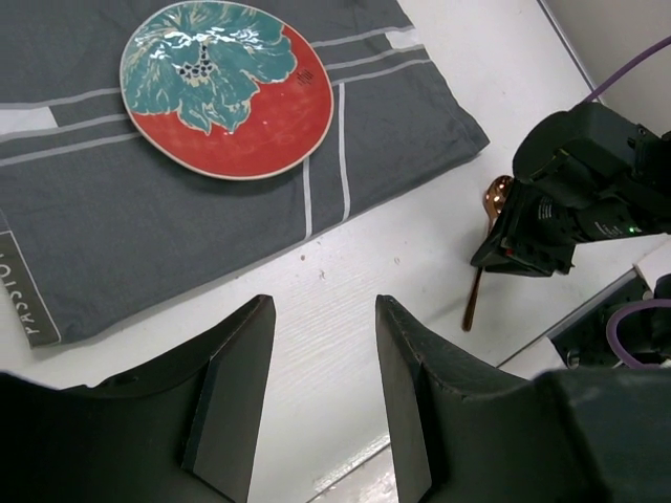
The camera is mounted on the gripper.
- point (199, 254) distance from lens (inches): 15.4
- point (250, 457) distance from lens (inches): 4.4
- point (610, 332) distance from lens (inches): 19.7
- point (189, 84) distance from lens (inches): 16.8
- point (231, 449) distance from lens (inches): 3.6
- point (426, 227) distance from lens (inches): 19.2
